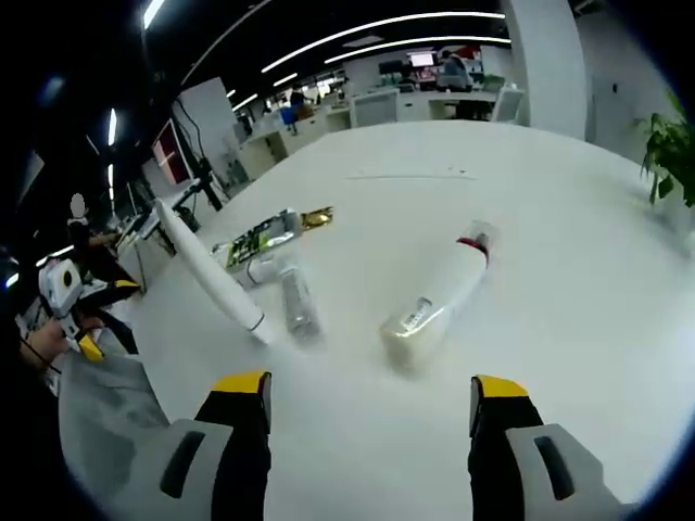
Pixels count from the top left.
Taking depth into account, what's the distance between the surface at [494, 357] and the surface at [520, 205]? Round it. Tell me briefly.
26 cm or so.
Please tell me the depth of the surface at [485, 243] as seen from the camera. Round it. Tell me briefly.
Roughly 21 cm from the viewpoint.
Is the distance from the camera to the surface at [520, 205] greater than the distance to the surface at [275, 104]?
Nope.
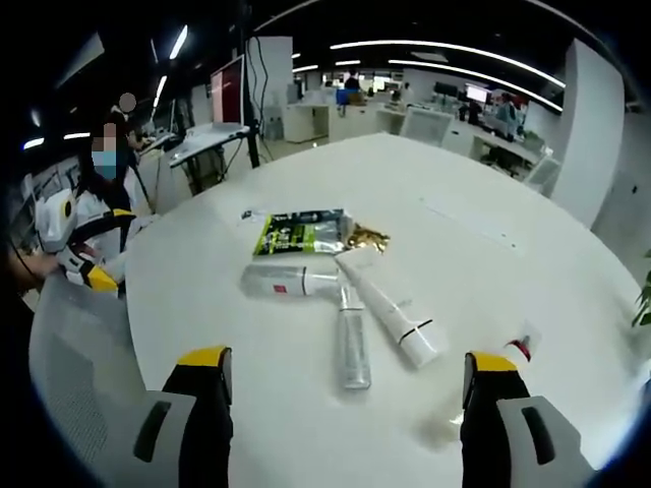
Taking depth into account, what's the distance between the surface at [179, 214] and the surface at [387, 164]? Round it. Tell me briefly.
61 cm or so.
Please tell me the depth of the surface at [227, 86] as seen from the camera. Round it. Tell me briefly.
Roughly 48 cm from the viewpoint.
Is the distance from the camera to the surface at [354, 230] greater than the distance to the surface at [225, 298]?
Yep.
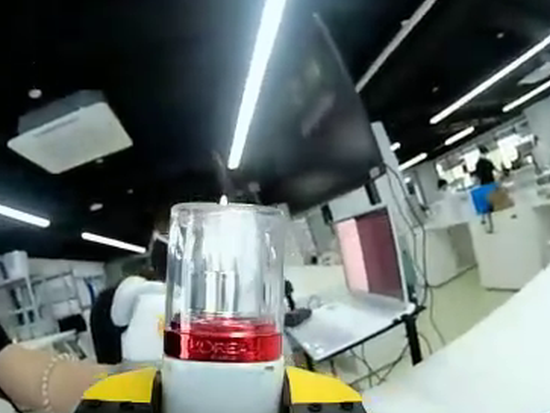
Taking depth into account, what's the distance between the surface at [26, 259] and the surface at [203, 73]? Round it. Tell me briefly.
457 cm or so.
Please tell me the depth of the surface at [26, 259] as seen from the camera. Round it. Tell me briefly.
Roughly 434 cm from the viewpoint.
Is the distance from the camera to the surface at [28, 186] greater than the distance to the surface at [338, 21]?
Yep.
